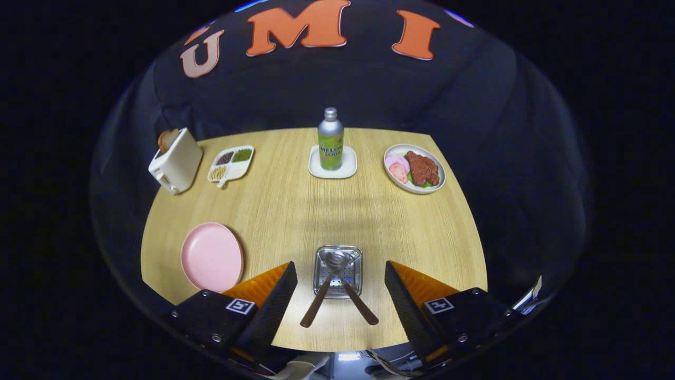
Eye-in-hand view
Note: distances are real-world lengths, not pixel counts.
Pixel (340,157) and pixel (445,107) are 54.1 cm apart.
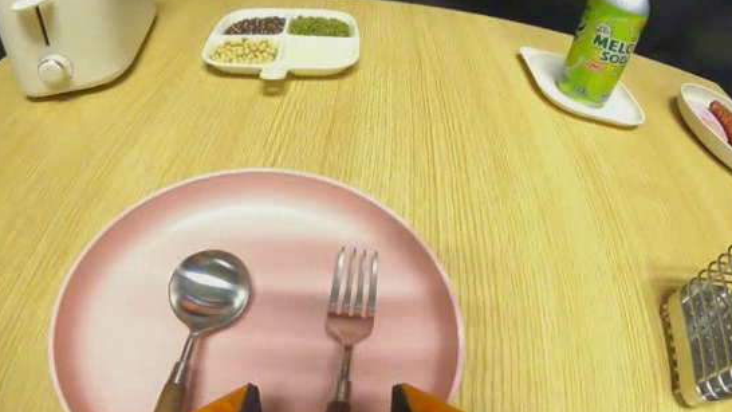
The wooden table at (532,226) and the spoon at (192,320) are 22.9 cm apart.
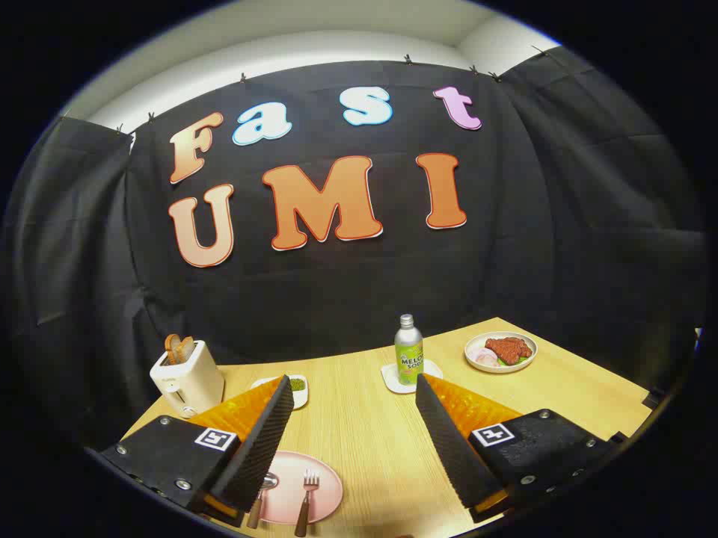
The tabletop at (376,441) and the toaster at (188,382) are 40.2 cm apart.
